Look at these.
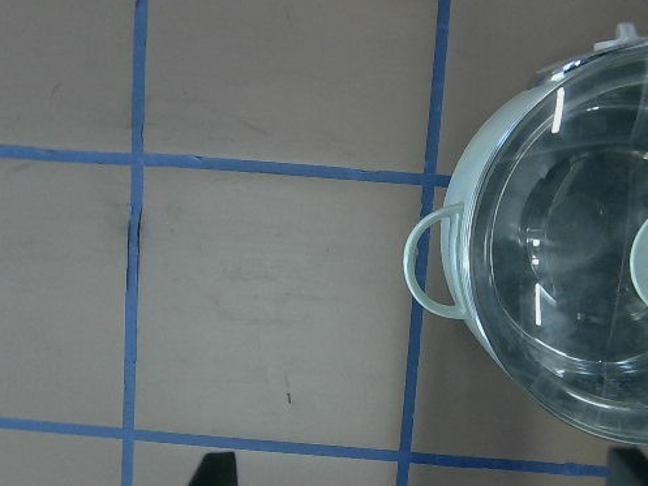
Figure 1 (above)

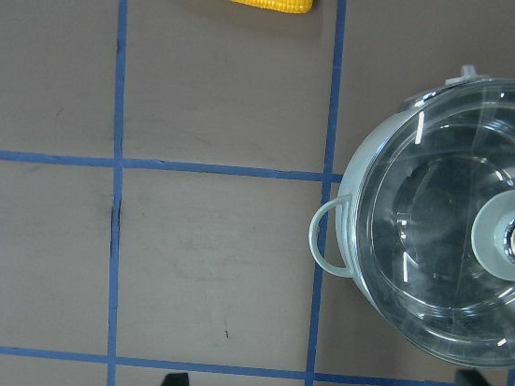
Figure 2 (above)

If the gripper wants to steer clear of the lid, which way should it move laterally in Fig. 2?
Left
